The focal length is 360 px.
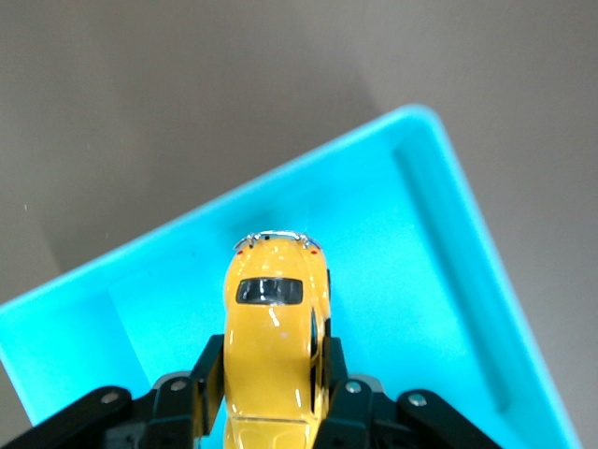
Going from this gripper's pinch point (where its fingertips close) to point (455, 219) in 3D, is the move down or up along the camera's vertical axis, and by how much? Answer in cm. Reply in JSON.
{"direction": "up", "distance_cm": 6.4}

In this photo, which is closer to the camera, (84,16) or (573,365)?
(573,365)

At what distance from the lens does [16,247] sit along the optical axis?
0.364 metres

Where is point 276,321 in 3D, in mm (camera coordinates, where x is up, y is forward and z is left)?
(-37, 141, 10)

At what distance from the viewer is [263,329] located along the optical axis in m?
0.141

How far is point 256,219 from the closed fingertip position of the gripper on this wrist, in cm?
15.6

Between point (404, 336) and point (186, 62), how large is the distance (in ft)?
0.938

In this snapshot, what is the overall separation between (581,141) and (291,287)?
0.234 metres

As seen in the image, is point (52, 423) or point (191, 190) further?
point (191, 190)

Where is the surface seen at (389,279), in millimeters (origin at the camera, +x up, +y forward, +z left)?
(-42, 285, -69)

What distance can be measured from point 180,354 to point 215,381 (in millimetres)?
225

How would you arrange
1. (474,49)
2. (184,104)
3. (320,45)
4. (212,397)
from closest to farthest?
(212,397) → (474,49) → (320,45) → (184,104)

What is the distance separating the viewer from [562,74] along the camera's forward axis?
0.242 meters

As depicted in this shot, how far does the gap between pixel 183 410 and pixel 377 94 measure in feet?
0.795

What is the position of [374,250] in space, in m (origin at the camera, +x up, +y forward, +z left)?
(-0.019, 0.284, -0.057)

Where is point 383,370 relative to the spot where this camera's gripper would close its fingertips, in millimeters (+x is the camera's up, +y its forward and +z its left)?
(-59, 131, -78)

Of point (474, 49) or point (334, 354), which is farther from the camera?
point (474, 49)

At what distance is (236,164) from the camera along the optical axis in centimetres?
30.1

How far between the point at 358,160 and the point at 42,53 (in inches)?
12.10

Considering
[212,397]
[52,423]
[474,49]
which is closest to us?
[52,423]

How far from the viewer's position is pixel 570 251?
0.255 metres

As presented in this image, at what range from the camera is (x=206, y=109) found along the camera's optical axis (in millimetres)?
300

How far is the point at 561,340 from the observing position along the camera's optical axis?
264 millimetres

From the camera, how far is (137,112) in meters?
0.314

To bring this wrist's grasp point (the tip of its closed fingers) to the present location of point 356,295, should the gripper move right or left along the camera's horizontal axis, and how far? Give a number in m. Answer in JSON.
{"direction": "right", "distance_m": 0.055}

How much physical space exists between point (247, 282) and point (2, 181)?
13.89 inches

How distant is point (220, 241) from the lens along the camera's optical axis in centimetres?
31.2
